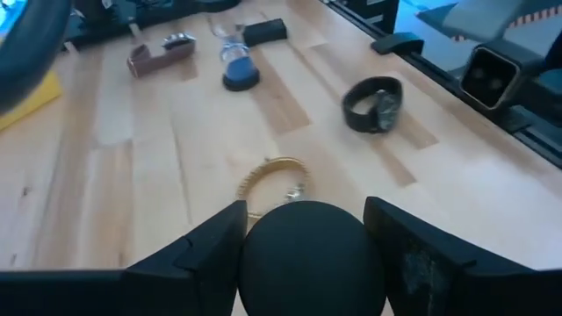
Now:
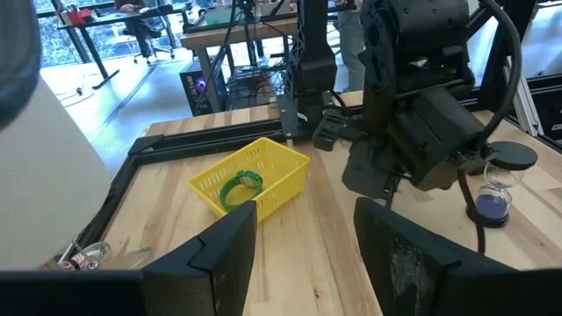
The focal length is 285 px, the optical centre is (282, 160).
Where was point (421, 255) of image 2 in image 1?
on the gripper
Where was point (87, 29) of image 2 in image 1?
out of view
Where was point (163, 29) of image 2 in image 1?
out of view
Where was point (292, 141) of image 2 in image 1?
[73, 44]
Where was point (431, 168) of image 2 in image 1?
moved
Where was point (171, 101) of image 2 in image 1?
hidden
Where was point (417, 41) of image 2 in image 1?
moved
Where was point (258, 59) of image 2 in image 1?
out of view
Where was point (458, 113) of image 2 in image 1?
moved
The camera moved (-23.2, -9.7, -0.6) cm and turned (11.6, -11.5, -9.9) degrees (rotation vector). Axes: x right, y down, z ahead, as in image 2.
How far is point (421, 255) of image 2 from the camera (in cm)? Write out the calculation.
In image 1: it moves with the camera, so can't triangulate
Estimated depth ≈ 6.5 cm
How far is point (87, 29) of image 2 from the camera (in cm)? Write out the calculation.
In image 1: out of view, so can't triangulate
Estimated depth ≈ 362.0 cm
